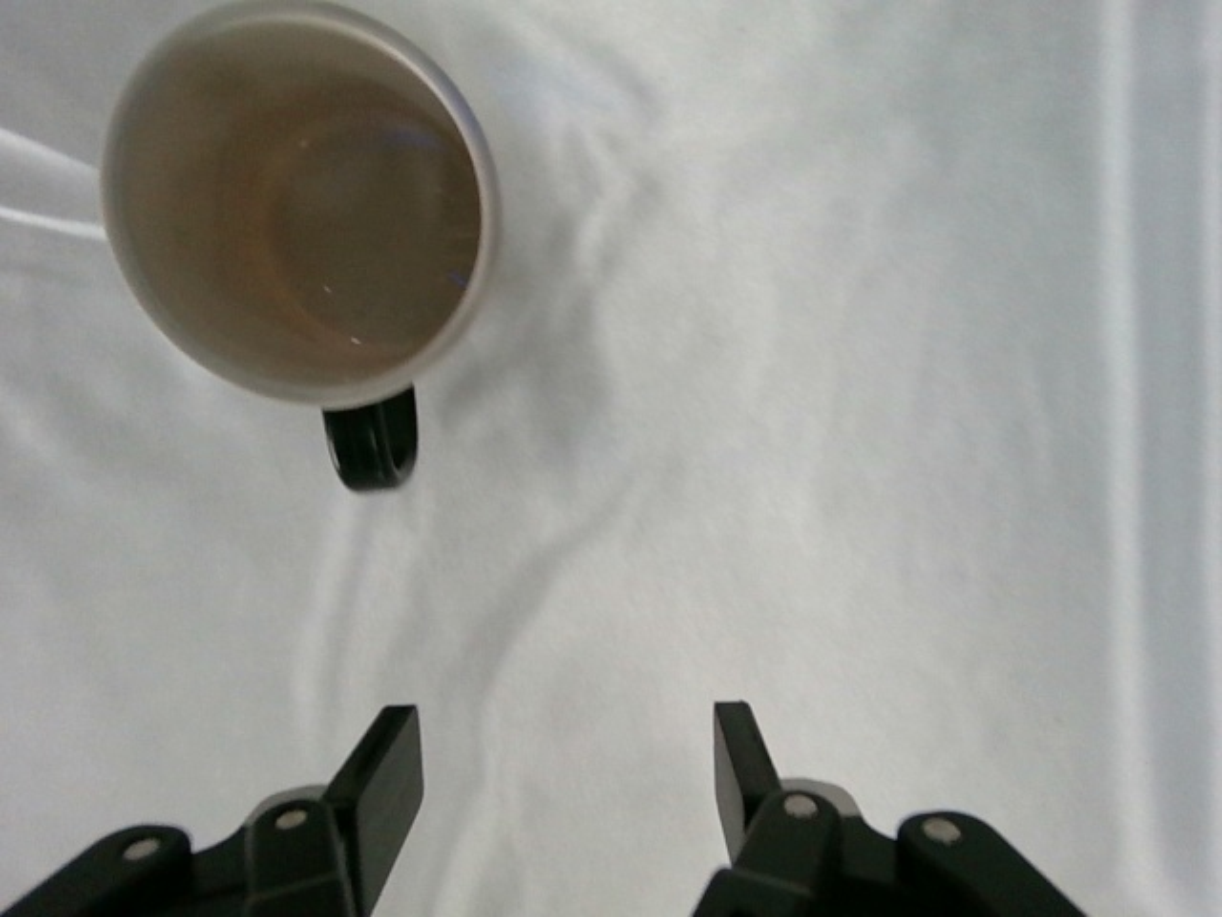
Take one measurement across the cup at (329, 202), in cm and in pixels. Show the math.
Physical size ≈ 11.6 cm
Edges: (199, 362), (438, 69)
Size in pixels = √((438 - 199)² + (362 - 69)²) = 378 px
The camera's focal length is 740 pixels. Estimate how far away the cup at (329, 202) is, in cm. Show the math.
Depth = focal length × physical size / size in pixels = 740 × 11.6 / 378 = 22.7 cm
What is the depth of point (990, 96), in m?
0.272
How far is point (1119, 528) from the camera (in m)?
0.314
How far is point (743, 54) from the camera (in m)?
0.260
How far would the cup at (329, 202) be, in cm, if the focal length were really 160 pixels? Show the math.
Depth = focal length × physical size / size in pixels = 160 × 11.6 / 378 = 4.9 cm
